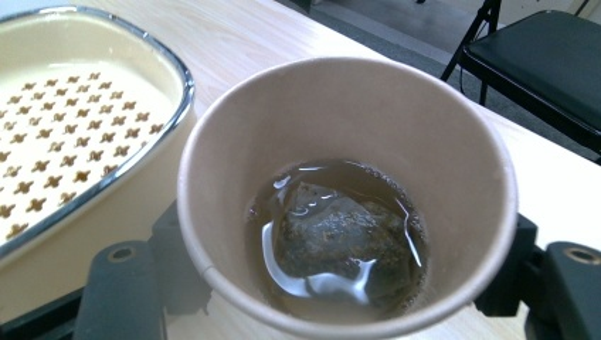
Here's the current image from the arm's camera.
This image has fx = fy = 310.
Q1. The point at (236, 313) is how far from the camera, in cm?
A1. Approx. 19.3 centimetres

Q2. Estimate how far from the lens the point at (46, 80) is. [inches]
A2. Approx. 6.7 inches

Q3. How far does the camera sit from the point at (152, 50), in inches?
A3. Approx. 5.7 inches

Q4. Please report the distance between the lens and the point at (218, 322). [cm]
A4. Approx. 19.0 centimetres

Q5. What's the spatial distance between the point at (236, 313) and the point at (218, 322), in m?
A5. Approx. 0.011 metres

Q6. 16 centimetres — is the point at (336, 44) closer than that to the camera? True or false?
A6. False

